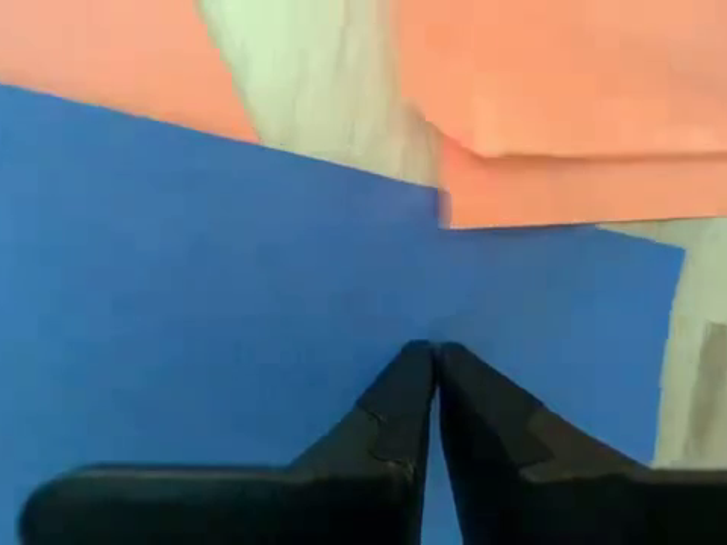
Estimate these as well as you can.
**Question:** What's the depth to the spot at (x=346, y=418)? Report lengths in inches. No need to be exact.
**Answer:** 3

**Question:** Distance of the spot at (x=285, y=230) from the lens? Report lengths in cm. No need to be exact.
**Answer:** 9

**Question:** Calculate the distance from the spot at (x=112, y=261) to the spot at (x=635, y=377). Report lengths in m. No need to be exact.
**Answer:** 0.12

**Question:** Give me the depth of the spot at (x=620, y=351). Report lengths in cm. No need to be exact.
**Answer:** 12

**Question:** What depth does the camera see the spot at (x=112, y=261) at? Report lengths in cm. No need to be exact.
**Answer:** 9

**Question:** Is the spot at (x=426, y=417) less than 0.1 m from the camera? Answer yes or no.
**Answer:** yes

